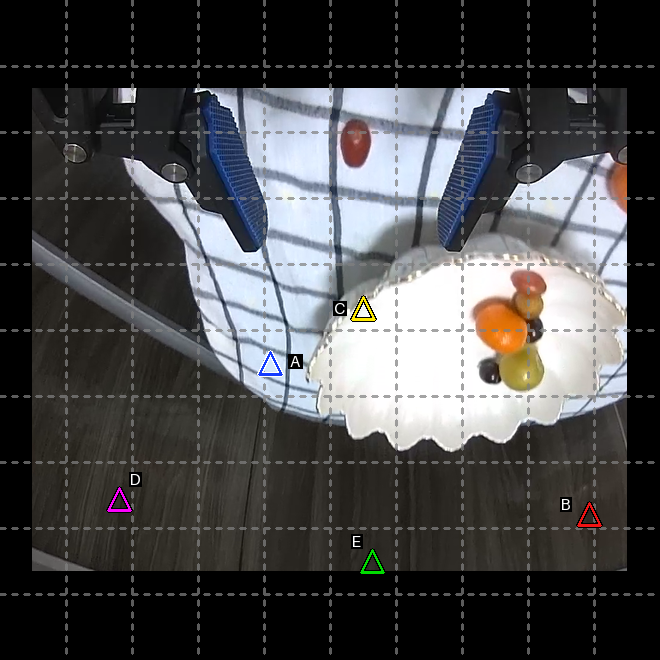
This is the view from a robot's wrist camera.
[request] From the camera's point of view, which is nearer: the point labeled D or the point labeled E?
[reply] the point labeled D
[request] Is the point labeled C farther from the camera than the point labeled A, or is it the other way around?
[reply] the point labeled A
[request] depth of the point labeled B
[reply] roughly 41.8 cm
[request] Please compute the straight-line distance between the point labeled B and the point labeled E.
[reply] roughly 37.8 cm
